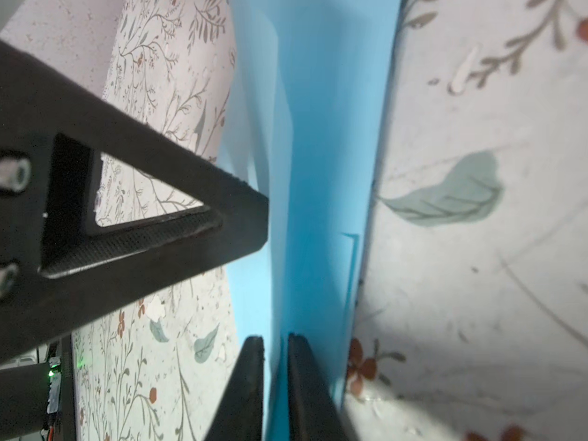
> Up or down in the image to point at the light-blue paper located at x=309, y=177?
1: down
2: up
2: up
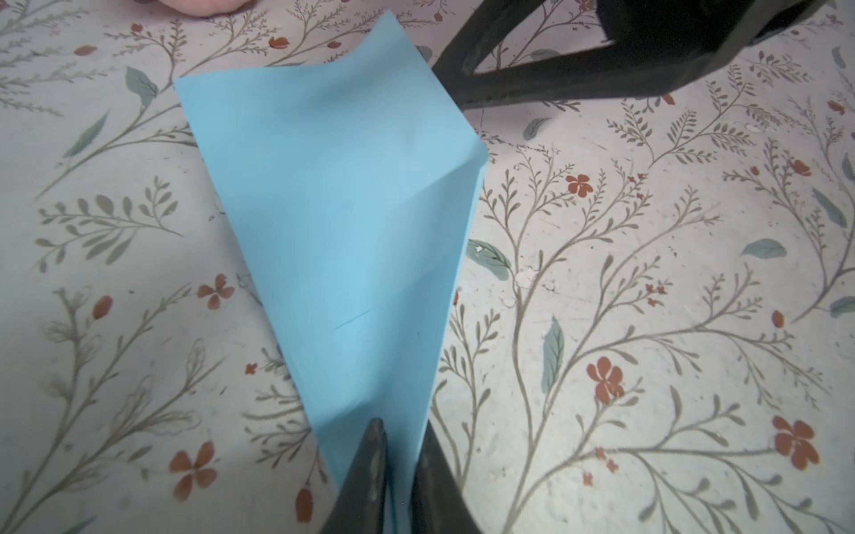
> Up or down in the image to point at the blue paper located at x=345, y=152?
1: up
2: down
1: up
